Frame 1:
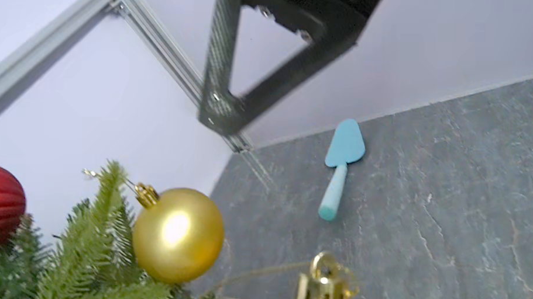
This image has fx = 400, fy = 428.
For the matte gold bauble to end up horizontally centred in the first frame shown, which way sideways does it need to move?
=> Right.
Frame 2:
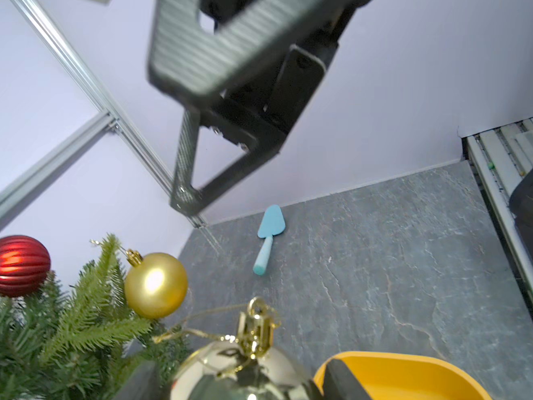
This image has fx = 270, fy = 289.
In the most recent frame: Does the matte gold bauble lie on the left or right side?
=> Left.
